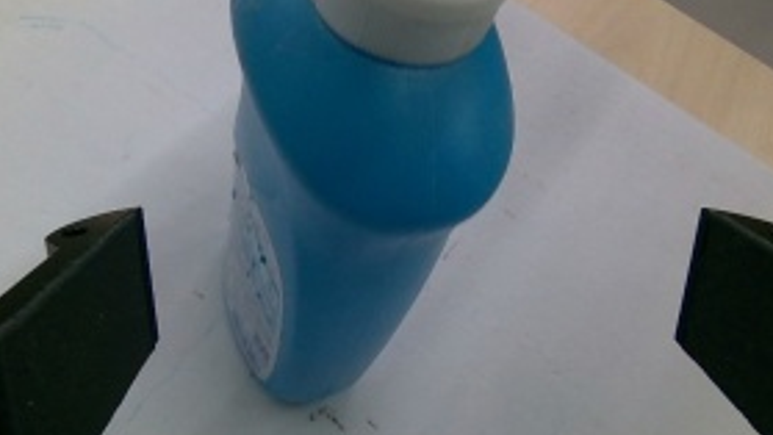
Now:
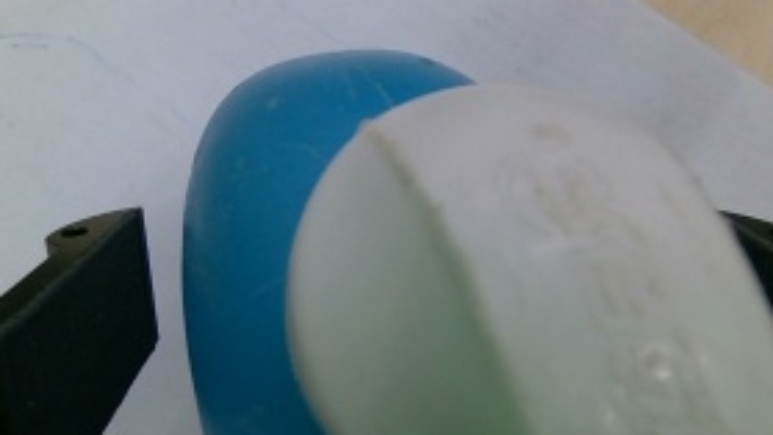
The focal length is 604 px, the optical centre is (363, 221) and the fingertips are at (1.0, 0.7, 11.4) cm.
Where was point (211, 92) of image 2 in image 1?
[202, 71]
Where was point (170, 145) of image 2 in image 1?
[165, 107]
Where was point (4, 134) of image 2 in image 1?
[23, 92]
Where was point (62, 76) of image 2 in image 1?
[74, 50]
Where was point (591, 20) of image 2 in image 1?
[513, 35]
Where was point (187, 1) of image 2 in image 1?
[181, 1]
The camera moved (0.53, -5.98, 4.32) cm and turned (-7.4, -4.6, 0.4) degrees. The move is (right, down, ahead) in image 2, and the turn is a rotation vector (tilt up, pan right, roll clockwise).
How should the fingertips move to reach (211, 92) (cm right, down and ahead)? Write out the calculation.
In image 1: (202, 71)
Lens distortion: small
Without the rotation = (202, 71) rotated by (7.4, 4.6, -0.4) degrees = (246, -10)
Parallax in y = -10 − 92 = -102 px
Pixels from centre = -10 − 221 = -231 px
Depth = (focal length × move down − pixels from centre × move ahead) ÷ parallax = (604 × (-5.98) − (-231) × 4.32) ÷ (-102) = (-3611.92 − (-997.92)) ÷ (-102) = -2614 ÷ (-102) = 25.6 cm
Right of the camera = (x − centre x) × depth ÷ focal length = (211 − 363) × 25.6 ÷ 604 = -6.4 cm
Down from the camera = (y − centre y) × depth ÷ focal length = (92 − 221) × 25.6 ÷ 604 = -5.5 cm
Offset = (right, down, depth) − fingertips = (-6.4, -5.5, 25.6) − (1.0, 0.7, 11.4) = (-7.4, -6.2, 14.2) cm
Would the fingertips close on that exact spot? no
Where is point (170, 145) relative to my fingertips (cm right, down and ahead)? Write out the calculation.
In image 1: (165, 107)
Lens distortion: small
Without the rotation = (165, 107) rotated by (7.4, 4.6, -0.4) degrees = (211, 29)
Parallax in y = 29 − 145 = -116 px
Pixels from centre = 29 − 221 = -192 px
Depth = (focal length × move down − pixels from centre × move ahead) ÷ parallax = (604 × (-5.98) − (-192) × 4.32) ÷ (-116) = (-3611.92 − (-829.44)) ÷ (-116) = -2782.48 ÷ (-116) = 24.0 cm
Right of the camera = (x − centre x) × depth ÷ focal length = (170 − 363) × 24.0 ÷ 604 = -7.7 cm
Down from the camera = (y − centre y) × depth ÷ focal length = (145 − 221) × 24.0 ÷ 604 = -3.0 cm
Offset = (right, down, depth) − fingertips = (-7.7, -3.0, 24.0) − (1.0, 0.7, 11.4) = (-8.7, -3.7, 12.6) cm
Would the fingertips close on that exact spot? no
